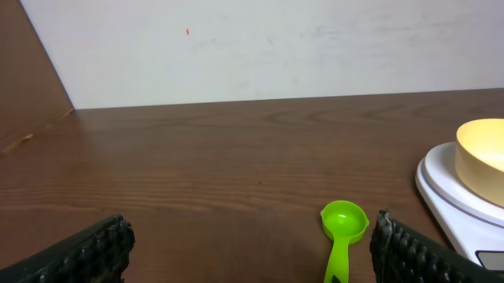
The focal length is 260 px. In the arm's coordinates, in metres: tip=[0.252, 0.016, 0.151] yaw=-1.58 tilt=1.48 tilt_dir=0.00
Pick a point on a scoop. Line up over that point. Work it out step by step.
Scoop: pixel (345, 222)
Going straight down, the gripper lands: below the picture
Error right in the picture ≈ 0.088 m
Error up in the picture ≈ 0.128 m
Picture right, in the arm's axes = (cos(yaw), sin(yaw)) = (cos(-1.58), sin(-1.58)) = (-0.009, -1.000)
Picture up, in the arm's axes = (-sin(yaw), cos(yaw)) = (1.000, -0.009)
Move = error right * picture right + error up * picture up = 0.088 * (-0.009, -1.000) + 0.128 * (1.000, -0.009) = (0.127, -0.089) m
Goal = tip + move = (0.252, 0.016) + (0.127, -0.089) = (0.379, -0.073) m
Length of the move = sqrt(0.127^2 + (-0.089)^2) = 0.155 m
Lined up to begin with (within 0.02 m)? 0.155 >= 0.02, so no
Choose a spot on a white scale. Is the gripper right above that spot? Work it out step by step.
White scale: pixel (469, 217)
Going straight down, the gripper lands: below the picture
Error right in the picture ≈ 0.208 m
Error up in the picture ≈ 0.116 m
Picture right, in the arm's axes = (cos(yaw), sin(yaw)) = (cos(-1.58), sin(-1.58)) = (-0.009, -1.000)
Picture up, in the arm's axes = (-sin(yaw), cos(yaw)) = (1.000, -0.009)
Move = error right * picture right + error up * picture up = 0.208 * (-0.009, -1.000) + 0.116 * (1.000, -0.009) = (0.114, -0.209) m
Goal = tip + move = (0.252, 0.016) + (0.114, -0.209) = (0.366, -0.193) m
Length of the move = sqrt(0.114^2 + (-0.209)^2) = 0.238 m
Lined up (within 0.02 m)? 0.238 >= 0.02, so no
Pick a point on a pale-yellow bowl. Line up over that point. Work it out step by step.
Pale-yellow bowl: pixel (480, 134)
Going straight down, the gripper lands: below the picture
Error right in the picture ≈ 0.258 m
Error up in the picture ≈ 0.193 m
Picture right, in the arm's axes = (cos(yaw), sin(yaw)) = (cos(-1.58), sin(-1.58)) = (-0.009, -1.000)
Picture up, in the arm's axes = (-sin(yaw), cos(yaw)) = (1.000, -0.009)
Move = error right * picture right + error up * picture up = 0.258 * (-0.009, -1.000) + 0.193 * (1.000, -0.009) = (0.191, -0.260) m
Goal = tip + move = (0.252, 0.016) + (0.191, -0.260) = (0.443, -0.244) m
Length of the move = sqrt(0.191^2 + (-0.260)^2) = 0.323 m
Lined up to begin with (within 0.02 m)? 0.323 >= 0.02, so no
